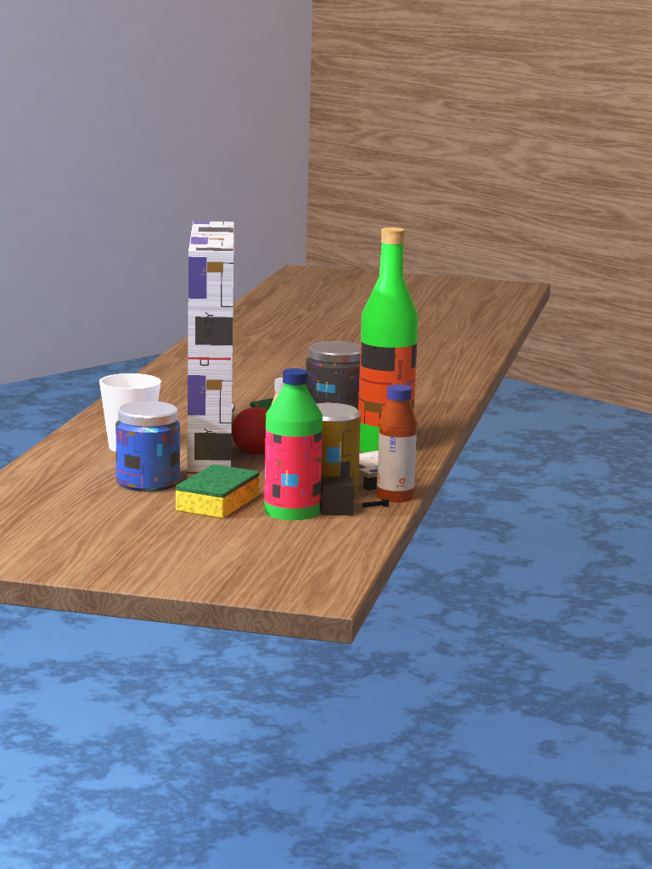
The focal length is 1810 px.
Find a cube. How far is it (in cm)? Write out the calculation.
Location: (337, 496)
Edges: (337, 477), (337, 515)
Span in pixels = 515 - 477 = 38 px
Actual span ≈ 4.7 cm
Depth = focal length · actual span / span in pixels = 1810 · 4.7 / 38 = 223.9 cm
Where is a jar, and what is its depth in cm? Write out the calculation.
Location: (148, 445)
Edges: (147, 400), (147, 490)
Span in pixels = 490 - 400 = 90 px
Actual span ≈ 11.6 cm
Depth = focal length · actual span / span in pixels = 1810 · 11.6 / 90 = 233.3 cm
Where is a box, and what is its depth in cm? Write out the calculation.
Location: (210, 344)
Edges: (187, 350), (232, 350)
Span in pixels = 232 - 187 = 45 px
Actual span ≈ 5.5 cm
Depth = focal length · actual span / span in pixels = 1810 · 5.5 / 45 = 221.2 cm
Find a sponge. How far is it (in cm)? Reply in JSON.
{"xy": [216, 490], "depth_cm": 216.9}
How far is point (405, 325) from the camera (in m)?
2.394
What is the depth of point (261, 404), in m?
2.525
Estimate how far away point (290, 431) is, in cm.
214.1
